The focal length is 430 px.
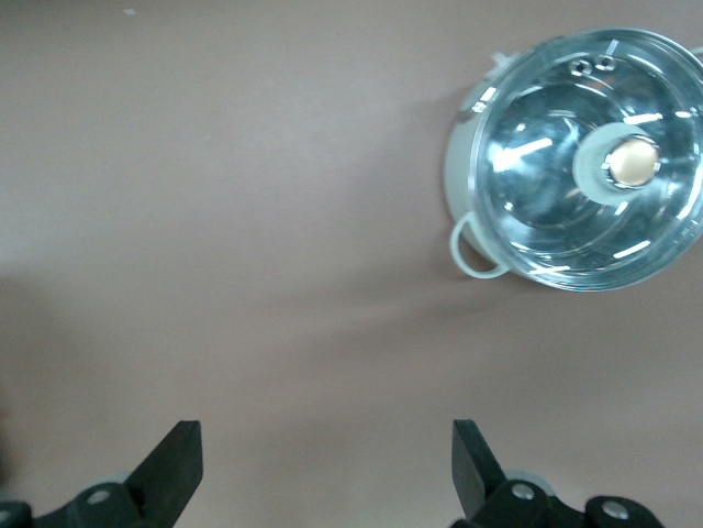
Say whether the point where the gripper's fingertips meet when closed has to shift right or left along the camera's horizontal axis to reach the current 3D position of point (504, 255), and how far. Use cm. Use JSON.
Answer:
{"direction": "right", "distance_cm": 15.7}

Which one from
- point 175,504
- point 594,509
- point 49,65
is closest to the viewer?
point 594,509

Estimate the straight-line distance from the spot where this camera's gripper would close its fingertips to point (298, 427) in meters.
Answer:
0.47

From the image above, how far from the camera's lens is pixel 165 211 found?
0.54m

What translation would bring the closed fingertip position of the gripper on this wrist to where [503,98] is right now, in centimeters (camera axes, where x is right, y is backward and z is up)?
(14.8, -22.8, 22.0)

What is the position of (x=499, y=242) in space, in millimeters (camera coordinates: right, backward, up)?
(141, -416, 26)

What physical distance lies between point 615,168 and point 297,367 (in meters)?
0.43

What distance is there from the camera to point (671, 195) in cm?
43.1

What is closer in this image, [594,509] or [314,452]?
[594,509]

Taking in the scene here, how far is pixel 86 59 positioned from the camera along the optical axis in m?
0.51

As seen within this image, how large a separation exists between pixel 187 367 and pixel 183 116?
12.99 inches

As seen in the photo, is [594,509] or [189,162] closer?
[594,509]

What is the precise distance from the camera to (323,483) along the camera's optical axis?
61.1 centimetres

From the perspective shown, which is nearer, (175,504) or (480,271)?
(175,504)

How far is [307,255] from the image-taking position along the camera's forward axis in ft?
1.81

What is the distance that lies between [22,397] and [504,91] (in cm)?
72.7

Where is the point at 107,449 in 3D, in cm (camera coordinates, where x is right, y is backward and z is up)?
(-35.7, -60.8, -26.0)

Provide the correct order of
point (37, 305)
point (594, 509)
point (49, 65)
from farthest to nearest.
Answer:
point (37, 305), point (49, 65), point (594, 509)

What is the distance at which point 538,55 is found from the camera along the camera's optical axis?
0.38 metres

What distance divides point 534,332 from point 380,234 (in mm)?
244

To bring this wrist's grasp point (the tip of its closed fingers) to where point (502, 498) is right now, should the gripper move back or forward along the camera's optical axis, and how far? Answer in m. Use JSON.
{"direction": "back", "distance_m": 0.061}

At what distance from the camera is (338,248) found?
21.57 inches

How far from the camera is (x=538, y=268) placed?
1.389 feet

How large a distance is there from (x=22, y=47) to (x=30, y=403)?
0.47 meters

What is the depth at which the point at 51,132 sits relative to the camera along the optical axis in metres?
0.53

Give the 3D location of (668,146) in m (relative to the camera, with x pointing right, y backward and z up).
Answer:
(0.319, -0.429, 0.124)

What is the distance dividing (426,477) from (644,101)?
0.54 m
